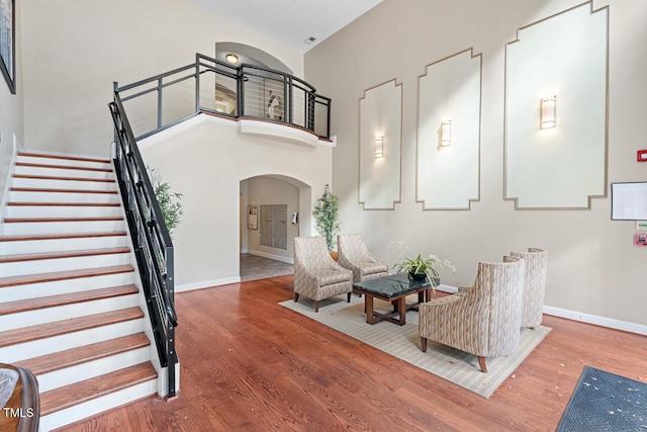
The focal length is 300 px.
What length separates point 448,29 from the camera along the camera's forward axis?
504cm

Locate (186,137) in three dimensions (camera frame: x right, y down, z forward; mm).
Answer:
(-2298, -1323, 4984)

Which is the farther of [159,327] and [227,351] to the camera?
[227,351]

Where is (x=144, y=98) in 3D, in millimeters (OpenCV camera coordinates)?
(-3621, -2366, 5996)

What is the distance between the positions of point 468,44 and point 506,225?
296 cm

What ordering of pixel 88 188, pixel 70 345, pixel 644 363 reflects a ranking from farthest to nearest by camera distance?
pixel 88 188, pixel 644 363, pixel 70 345

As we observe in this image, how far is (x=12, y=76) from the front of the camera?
373 centimetres

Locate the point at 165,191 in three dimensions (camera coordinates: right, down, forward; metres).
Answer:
(-2.44, -0.37, 4.59)

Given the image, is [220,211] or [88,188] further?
[220,211]

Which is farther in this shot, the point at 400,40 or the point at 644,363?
the point at 400,40

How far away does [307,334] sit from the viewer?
337 cm

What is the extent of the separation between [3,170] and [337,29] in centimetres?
673

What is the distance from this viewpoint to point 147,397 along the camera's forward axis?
2188 millimetres

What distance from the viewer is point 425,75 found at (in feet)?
17.6

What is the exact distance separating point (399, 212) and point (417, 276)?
7.03ft

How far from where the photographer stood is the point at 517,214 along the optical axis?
429 centimetres

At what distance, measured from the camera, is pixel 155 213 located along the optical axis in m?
2.21

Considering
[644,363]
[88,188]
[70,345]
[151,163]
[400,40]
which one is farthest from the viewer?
[400,40]

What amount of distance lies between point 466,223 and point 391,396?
3377mm

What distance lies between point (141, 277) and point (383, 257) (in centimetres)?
448

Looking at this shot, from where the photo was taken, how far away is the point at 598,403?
218 centimetres

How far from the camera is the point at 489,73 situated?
14.9ft

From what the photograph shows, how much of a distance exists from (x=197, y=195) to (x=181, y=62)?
10.7 feet
